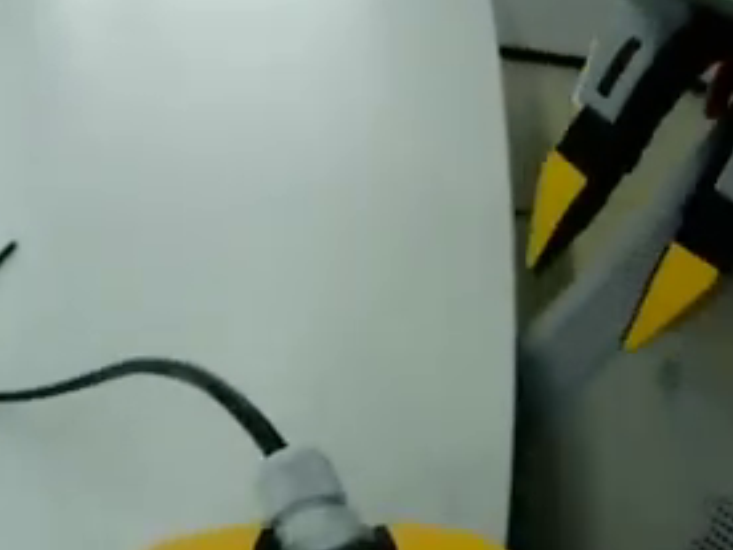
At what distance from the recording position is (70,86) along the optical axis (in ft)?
1.810

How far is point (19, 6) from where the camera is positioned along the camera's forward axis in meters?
0.827

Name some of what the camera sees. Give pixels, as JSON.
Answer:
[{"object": "small grey cable gland", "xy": [309, 522]}]

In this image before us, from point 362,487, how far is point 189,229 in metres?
0.220

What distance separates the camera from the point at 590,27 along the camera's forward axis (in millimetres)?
2009

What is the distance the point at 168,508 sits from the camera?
0.244 metres

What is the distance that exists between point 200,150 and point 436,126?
0.202 meters

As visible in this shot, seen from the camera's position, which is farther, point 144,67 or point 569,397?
point 144,67

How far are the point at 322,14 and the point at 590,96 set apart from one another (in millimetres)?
548

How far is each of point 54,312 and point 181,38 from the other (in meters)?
0.434

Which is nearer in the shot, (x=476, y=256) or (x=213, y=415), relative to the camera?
(x=213, y=415)

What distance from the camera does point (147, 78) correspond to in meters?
0.548

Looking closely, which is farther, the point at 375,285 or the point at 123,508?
the point at 375,285

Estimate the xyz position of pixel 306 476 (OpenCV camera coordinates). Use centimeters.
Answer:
(-1.2, 4.4, 11.6)

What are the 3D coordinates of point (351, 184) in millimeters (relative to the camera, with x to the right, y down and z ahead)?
(-10, -67, 414)

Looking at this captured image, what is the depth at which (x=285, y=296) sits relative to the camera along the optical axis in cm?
33.9

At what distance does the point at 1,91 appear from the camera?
56.3cm

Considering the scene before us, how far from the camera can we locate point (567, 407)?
0.279m
